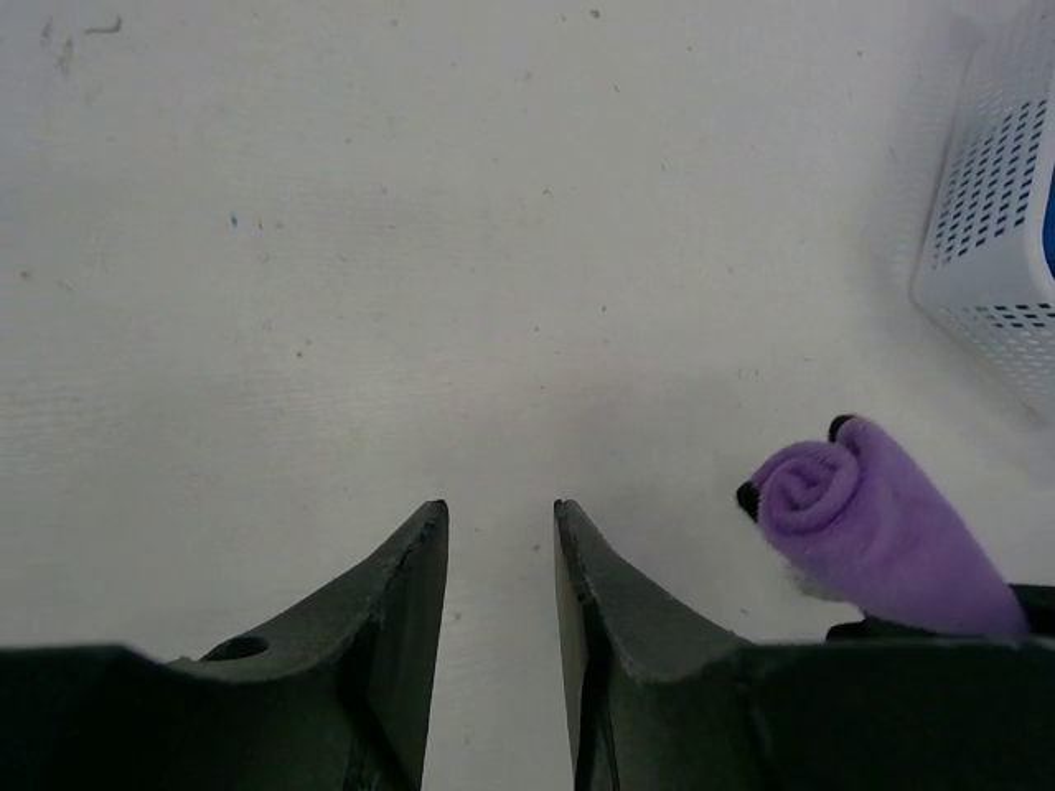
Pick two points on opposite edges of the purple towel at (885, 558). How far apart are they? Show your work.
Real size ≈ 5.1 cm
Edges: (846, 598), (944, 500)
Size in pixels = √((944 − 846)² + (598 − 500)²) = 139 px
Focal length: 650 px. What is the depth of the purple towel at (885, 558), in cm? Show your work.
Distance = focal length × real size / size in pixels = 650 × 5.1 / 139 = 23.8 cm
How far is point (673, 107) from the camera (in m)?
0.40
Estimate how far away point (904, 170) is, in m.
0.50
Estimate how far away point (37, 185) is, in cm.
24.5
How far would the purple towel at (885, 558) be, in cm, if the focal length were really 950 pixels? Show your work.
Distance = focal length × real size / size in pixels = 950 × 5.1 / 139 = 34.9 cm
